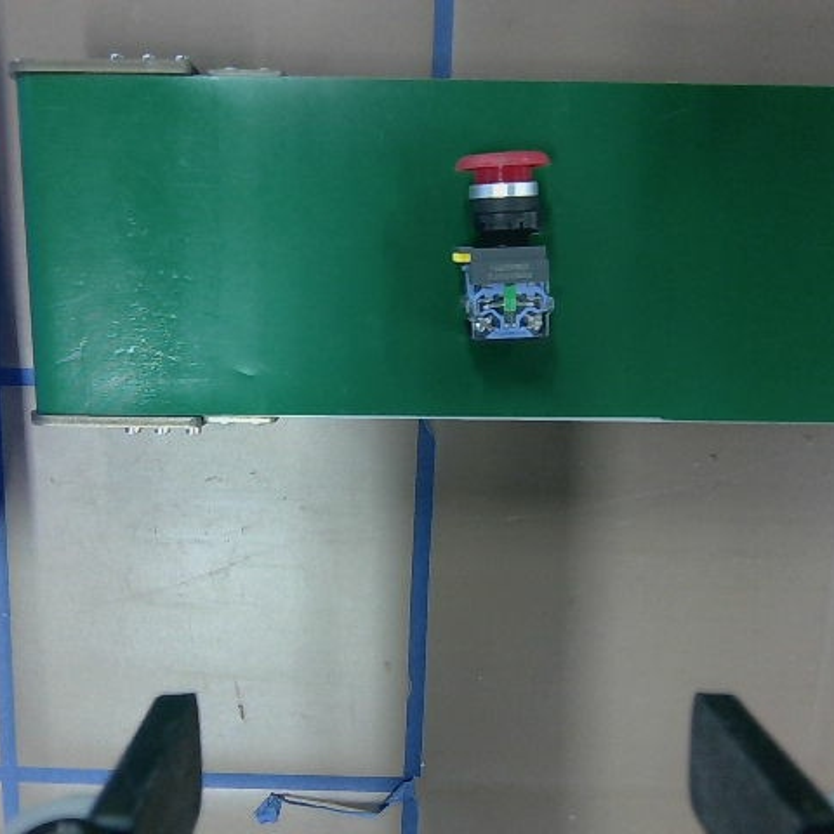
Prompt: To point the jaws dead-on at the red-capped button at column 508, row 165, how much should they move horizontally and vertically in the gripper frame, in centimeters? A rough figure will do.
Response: 4 centimeters right and 15 centimeters up

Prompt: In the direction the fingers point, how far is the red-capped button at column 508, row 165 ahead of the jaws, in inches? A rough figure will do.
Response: about 8 inches

